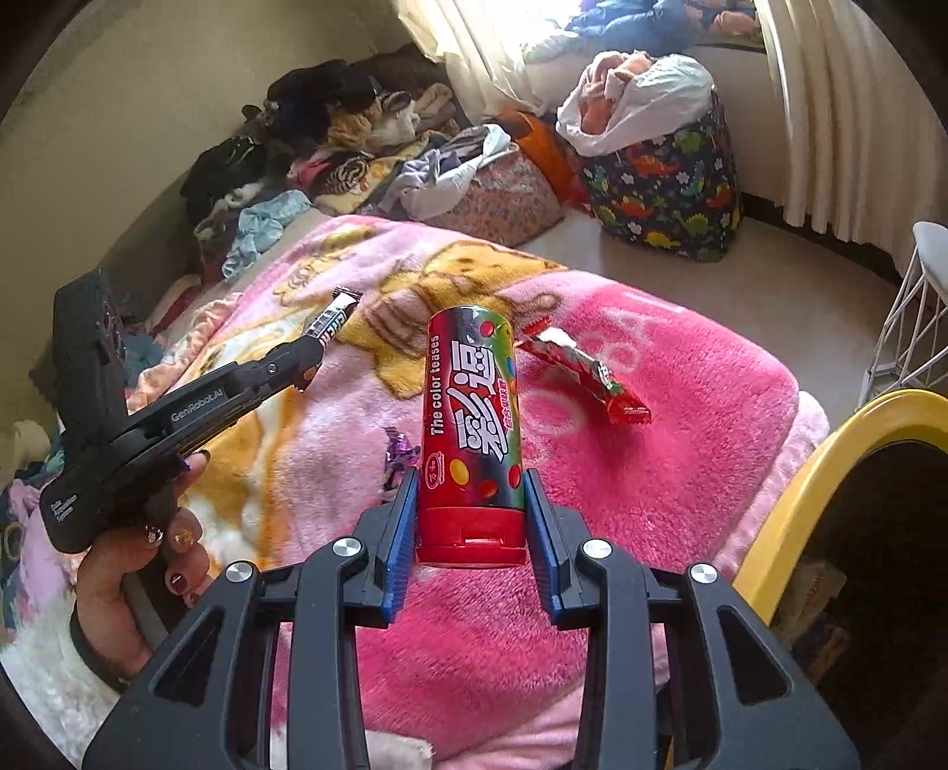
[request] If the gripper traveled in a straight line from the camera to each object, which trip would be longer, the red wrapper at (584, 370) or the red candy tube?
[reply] The red wrapper.
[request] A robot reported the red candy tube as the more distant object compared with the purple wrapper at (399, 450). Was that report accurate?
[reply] No.
